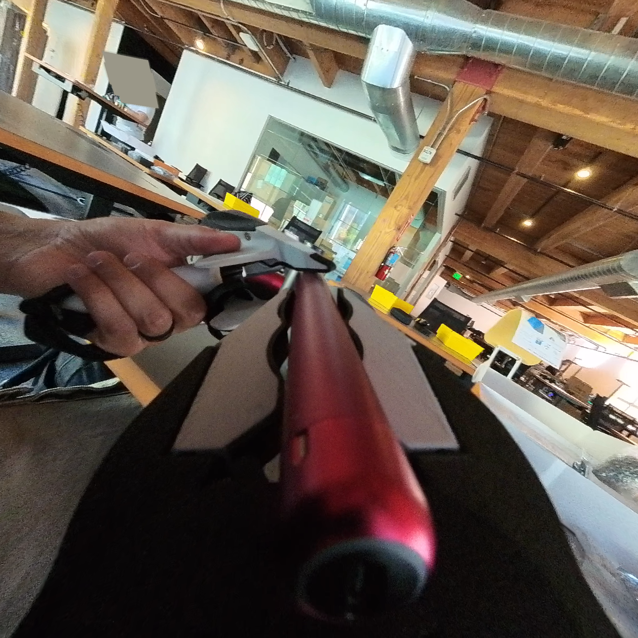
Operator: From where this photo was taken, how far away is the spot at <89, 172>?
A) 78.1 cm
B) 117.6 cm
Robot: A
Operator: Tell me the distance from the viewpoint to the spot at <333, 131>.
A) 449.9 cm
B) 309.9 cm
Robot: A
Operator: which is deeper the spot at <276, 450> or the spot at <420, 336>
A) the spot at <420, 336>
B) the spot at <276, 450>
Robot: A
Operator: What's the range from the camera to the spot at <427, 434>?
A) 0.9 cm
B) 6.5 cm
C) 1.8 cm
D) 3.4 cm
Robot: B
Operator: What's the range from the camera to the spot at <488, 530>?
A) 10.2 cm
B) 4.7 cm
Robot: B
